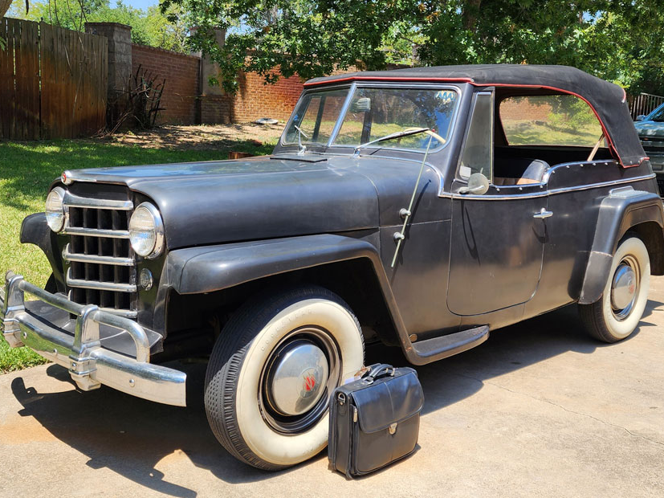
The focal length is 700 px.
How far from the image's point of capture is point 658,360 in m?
4.77

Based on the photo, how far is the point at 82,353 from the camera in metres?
2.92

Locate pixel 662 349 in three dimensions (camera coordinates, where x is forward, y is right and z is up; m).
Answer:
(5.00, 2.37, -0.72)

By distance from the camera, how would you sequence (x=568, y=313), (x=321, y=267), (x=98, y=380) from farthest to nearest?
(x=568, y=313) → (x=321, y=267) → (x=98, y=380)

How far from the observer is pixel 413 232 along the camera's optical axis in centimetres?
363

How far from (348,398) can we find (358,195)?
1.00 meters

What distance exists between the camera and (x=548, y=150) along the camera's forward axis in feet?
18.5

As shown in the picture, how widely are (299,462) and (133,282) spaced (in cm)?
111

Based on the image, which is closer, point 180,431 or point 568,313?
point 180,431

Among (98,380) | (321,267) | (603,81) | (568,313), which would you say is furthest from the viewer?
(568,313)

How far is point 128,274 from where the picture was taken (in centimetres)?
316

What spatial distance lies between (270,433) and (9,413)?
1.59 metres

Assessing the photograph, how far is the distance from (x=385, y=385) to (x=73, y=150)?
395 inches

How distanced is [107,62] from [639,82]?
67.1 feet

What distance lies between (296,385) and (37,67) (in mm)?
11718

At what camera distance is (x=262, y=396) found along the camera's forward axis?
3104 millimetres

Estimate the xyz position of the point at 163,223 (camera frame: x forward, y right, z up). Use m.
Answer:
(2.92, -0.70, 0.10)

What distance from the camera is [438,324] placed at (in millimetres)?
3851

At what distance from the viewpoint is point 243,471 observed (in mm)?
3185

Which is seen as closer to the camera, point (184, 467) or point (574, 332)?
point (184, 467)

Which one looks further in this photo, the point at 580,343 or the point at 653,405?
the point at 580,343

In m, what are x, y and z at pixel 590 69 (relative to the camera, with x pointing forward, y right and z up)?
(12.01, 4.44, 3.08)

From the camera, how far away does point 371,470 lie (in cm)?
314
